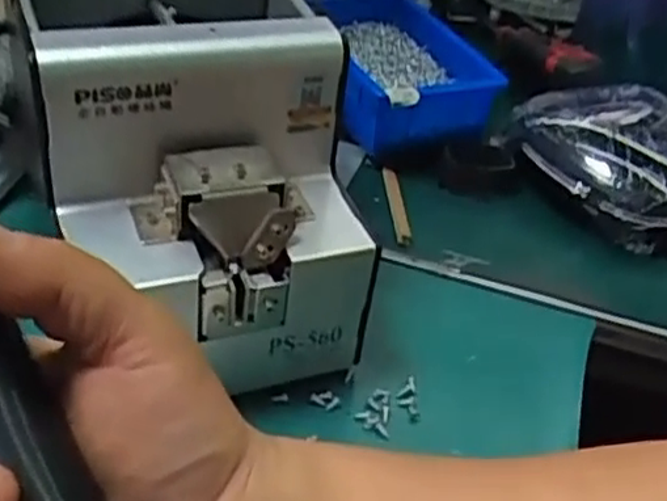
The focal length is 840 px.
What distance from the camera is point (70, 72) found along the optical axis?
31.4 cm

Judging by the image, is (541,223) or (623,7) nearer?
(541,223)

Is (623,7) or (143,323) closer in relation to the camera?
(143,323)

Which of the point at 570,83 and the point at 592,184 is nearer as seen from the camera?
the point at 592,184

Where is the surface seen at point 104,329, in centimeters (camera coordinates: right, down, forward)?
(-5.8, 2.0, 21.2)

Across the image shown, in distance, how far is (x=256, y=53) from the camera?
343 millimetres

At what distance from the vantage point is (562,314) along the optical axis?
458 millimetres

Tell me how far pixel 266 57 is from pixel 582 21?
1.225 feet

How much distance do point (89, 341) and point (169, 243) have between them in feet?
0.413

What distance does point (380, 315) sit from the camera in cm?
48.5

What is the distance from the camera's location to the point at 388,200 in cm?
52.1

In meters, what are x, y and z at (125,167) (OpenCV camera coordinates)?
(-0.084, -0.034, 0.340)

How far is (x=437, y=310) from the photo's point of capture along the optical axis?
1.562 ft

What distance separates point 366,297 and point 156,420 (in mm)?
163

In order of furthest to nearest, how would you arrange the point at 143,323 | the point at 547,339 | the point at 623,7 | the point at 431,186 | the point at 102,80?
the point at 623,7 → the point at 431,186 → the point at 547,339 → the point at 102,80 → the point at 143,323

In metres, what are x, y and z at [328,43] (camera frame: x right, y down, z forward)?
(-0.002, -0.086, 0.349)

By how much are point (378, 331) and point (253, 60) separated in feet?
0.669

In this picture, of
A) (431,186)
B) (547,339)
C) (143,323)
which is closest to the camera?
(143,323)

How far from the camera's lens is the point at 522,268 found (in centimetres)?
48.0

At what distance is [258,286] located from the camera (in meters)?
0.336

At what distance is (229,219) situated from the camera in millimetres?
336

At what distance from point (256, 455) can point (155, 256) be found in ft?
0.404
